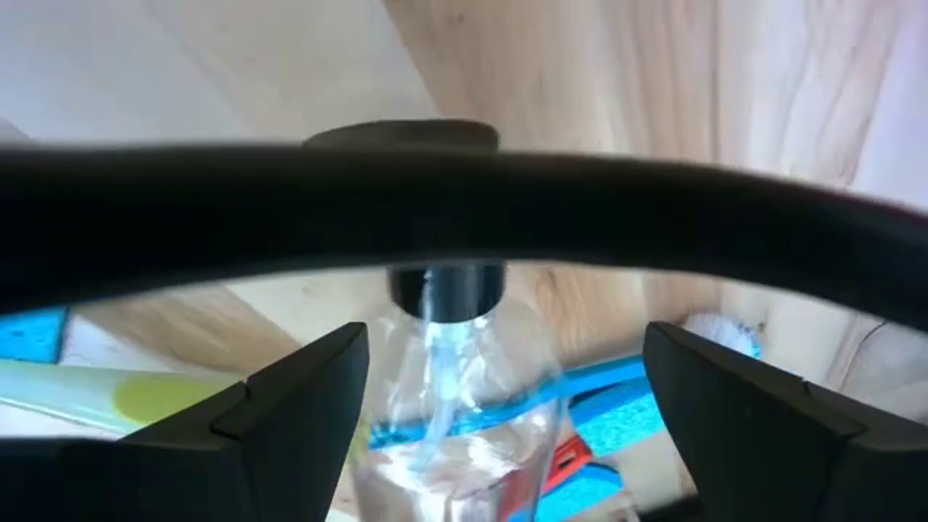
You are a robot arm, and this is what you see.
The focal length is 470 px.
Operator: sideways move needed to align with the blue sponge near (x=34, y=328)?
Robot: Just about 131 millimetres left.
Operator: Would lining up on the bottle near (x=456, y=440) mean heading right? Yes or no?
Robot: No.
Operator: By how much should the gripper move forward to bring its tips level with the blue sponge near (x=34, y=328)?
Robot: Approximately 19 millimetres.
Operator: From the tips of the fingers, how far forward along the approach axis is the bottle near (x=456, y=440)?
Robot: Around 78 millimetres forward.
